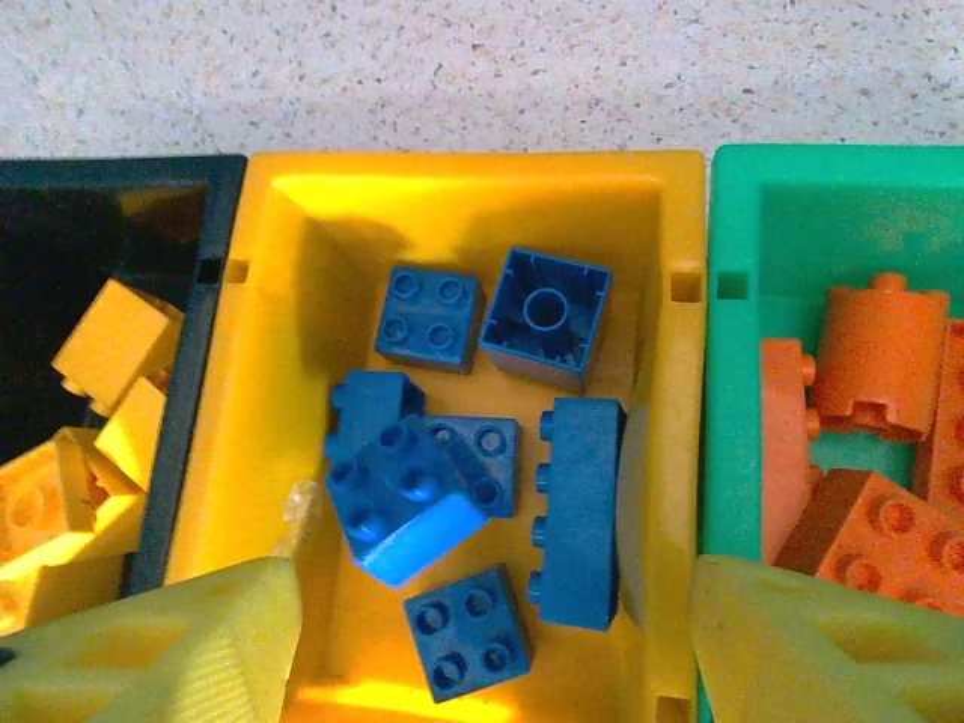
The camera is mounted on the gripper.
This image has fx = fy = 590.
- Would shoving the yellow bin near 326,225 rightward bring it closer to the middle of the picture? Return JSON.
- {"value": "yes"}
- To help someone find the blue lego near 470,636, should I tell them to look right of the orange brick near 788,369 in the image? Return JSON.
- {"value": "no"}
- If this photo were printed on thin paper and viewed from the printed side, on which side would the yellow bin near 326,225 be: left or right? Return JSON.
- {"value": "left"}
- After rotating the frame by 180°, which direction from the orange brick near 788,369, right or left, would you look to find the blue lego near 470,636? Return JSON.
- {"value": "right"}
